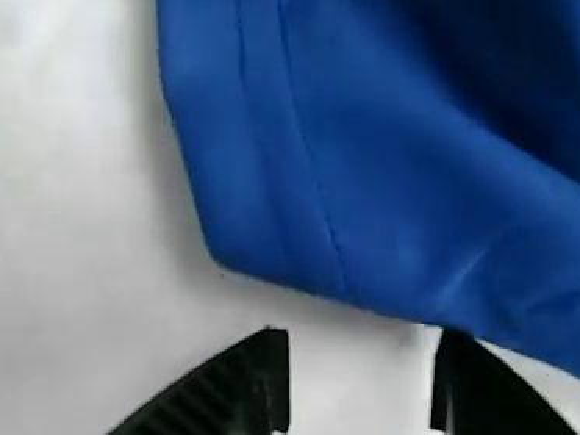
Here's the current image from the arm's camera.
[request] Tell me the distance from the camera to the spot at pixel x=116, y=391.
A: 14.3 cm
B: 10.1 cm
[reply] A: 14.3 cm
[request] Tell me the distance from the camera to the spot at pixel x=47, y=417.
A: 14.6 cm
B: 25.9 cm
[reply] A: 14.6 cm
[request] Tell me the distance from the camera to the spot at pixel x=280, y=61.
A: 20.8 cm
B: 11.6 cm
[reply] B: 11.6 cm
